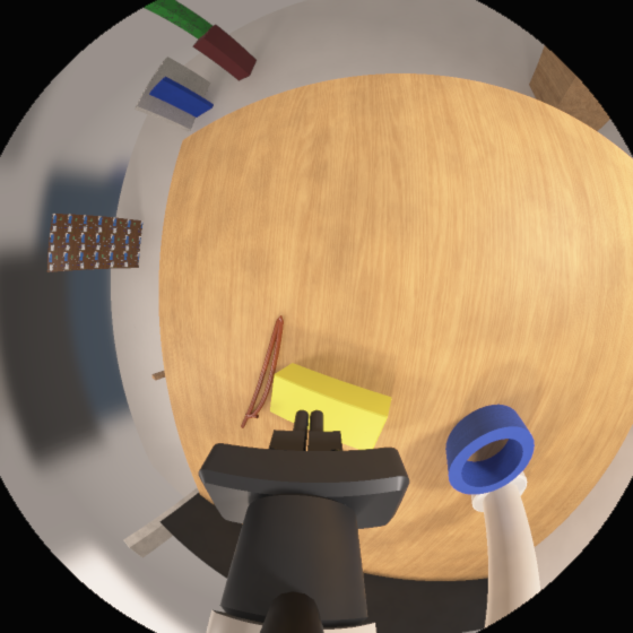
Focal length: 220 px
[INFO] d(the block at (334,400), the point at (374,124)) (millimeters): 325
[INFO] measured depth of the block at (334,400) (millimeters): 211
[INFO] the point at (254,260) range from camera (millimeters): 280
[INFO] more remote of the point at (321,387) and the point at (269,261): point at (269,261)
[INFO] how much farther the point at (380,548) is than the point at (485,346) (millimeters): 84
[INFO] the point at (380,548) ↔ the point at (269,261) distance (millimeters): 601
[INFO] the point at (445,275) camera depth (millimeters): 193
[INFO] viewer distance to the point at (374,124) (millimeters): 191
